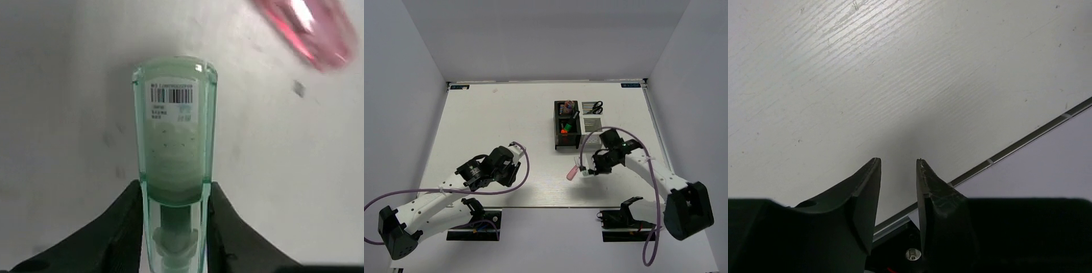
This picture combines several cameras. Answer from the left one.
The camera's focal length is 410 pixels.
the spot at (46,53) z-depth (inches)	6.6
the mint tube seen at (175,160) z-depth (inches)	5.3
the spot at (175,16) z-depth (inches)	6.6
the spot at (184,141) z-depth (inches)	5.2
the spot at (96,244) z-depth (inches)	3.5
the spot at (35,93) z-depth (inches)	6.9
